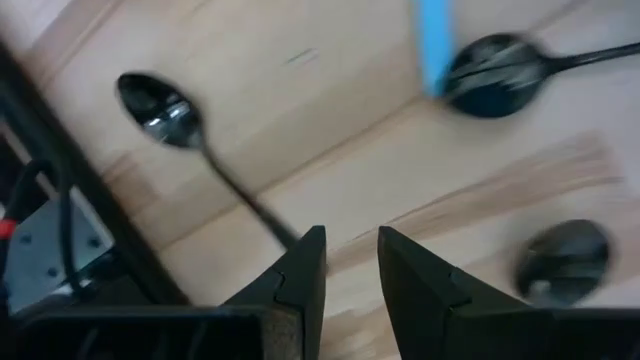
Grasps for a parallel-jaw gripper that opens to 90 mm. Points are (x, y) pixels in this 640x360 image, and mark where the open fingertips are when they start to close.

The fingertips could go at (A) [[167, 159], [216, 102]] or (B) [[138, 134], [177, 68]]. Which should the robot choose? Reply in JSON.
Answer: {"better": "B", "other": "slips"}

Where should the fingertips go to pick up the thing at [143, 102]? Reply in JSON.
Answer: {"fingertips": [[152, 151], [179, 67]]}

